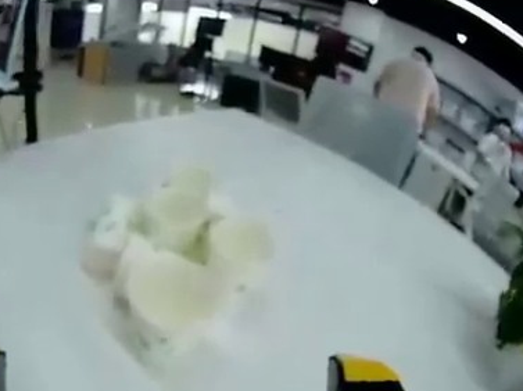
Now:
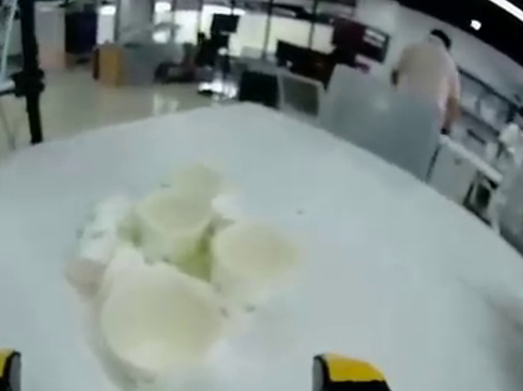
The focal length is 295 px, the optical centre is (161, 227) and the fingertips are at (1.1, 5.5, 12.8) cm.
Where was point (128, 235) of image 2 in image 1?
[136, 227]
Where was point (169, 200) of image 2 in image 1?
[172, 198]
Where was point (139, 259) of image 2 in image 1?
[149, 248]
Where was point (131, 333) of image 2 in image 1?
[145, 312]
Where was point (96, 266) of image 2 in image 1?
[111, 254]
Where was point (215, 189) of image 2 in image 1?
[210, 189]
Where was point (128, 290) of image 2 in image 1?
[144, 274]
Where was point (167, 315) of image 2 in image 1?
[177, 292]
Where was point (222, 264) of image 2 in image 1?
[218, 252]
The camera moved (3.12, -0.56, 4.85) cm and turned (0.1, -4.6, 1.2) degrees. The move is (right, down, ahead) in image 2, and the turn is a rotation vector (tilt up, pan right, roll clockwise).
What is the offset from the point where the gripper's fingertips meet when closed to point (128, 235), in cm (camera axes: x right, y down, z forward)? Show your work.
Match in image 1: (136, 227)
Lens distortion: small
Corrected for the turn = (136, 227) rotated by (-0.1, 4.6, -1.2) degrees = (160, 228)
Disparity in x = 160 - 128 = 32 px
Pixels from centre = 160 - 161 = -1 px
Depth = (focal length · move right - pixels from centre · move ahead) / disparity = (295 · 3.12 - (-1) · 4.85) / 32 = (920.4 - (-4.85)) / 32 = 925.25 / 32 = 28.9 cm
Right of the camera = (x - centre x) · depth / focal length = (128 - 161) · 28.9 / 295 = -3.2 cm
Down from the camera = (y - centre y) · depth / focal length = (235 - 227) · 28.9 / 295 = 0.8 cm
From the fingertips = (right, down, depth) - fingertips = (-3.2, 0.8, 28.9) - (1.1, 5.5, 12.8) = (-4.3, -4.7, 16.1) cm
If I closed now, would that point be between the fingertips? no
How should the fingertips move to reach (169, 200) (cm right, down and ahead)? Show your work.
Match in image 1: (172, 198)
Lens distortion: small
Corrected for the turn = (172, 198) rotated by (-0.1, 4.6, -1.2) degrees = (195, 198)
Disparity in x = 195 - 169 = 26 px
Pixels from centre = 195 - 161 = 34 px
Depth = (focal length · move right - pixels from centre · move ahead) / disparity = (295 · 3.12 - 34 · 4.85) / 26 = (920.4 - 164.9) / 26 = 755.5 / 26 = 29.1 cm
Right of the camera = (x - centre x) · depth / focal length = (169 - 161) · 29.1 / 295 = 0.8 cm
Down from the camera = (y - centre y) · depth / focal length = (200 - 227) · 29.1 / 295 = -2.7 cm
From the fingertips = (right, down, depth) - fingertips = (0.8, -2.7, 29.1) - (1.1, 5.5, 12.8) = (-0.3, -8.2, 16.3) cm
If I closed now, would that point be between the fingertips? no
